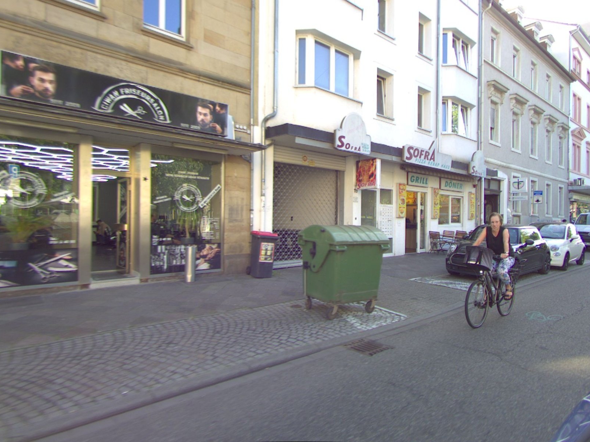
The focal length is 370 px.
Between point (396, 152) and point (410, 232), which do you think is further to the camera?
point (410, 232)

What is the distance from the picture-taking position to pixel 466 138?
15.3 m

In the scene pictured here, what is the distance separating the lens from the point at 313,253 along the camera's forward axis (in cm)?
605

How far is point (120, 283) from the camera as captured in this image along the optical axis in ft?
24.1

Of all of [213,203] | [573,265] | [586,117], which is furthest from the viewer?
[586,117]

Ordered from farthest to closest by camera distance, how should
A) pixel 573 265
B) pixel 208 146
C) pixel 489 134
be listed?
pixel 489 134 > pixel 573 265 > pixel 208 146

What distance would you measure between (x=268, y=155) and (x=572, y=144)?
28045 millimetres

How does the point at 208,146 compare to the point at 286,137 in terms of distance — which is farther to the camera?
the point at 286,137

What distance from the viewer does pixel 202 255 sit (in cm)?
844

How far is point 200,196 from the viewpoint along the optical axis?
943cm

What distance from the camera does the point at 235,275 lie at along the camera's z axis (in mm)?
8661

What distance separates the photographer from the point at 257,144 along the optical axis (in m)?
8.11

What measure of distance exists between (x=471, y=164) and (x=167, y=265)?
13.2 metres

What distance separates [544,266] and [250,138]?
29.9 ft

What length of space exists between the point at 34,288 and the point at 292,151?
679 centimetres

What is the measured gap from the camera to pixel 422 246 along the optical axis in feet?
47.2

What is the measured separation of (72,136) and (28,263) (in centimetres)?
229

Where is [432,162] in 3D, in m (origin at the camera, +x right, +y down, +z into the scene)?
(4.79, -1.95, 12.62)

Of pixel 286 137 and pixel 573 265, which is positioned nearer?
pixel 286 137

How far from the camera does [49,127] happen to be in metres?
6.35

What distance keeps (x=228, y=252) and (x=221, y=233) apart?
0.46 meters

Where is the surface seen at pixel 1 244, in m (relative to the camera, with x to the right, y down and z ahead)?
(-5.21, 0.40, 6.59)

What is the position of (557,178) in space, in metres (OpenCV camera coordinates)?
(18.16, -2.81, 24.99)
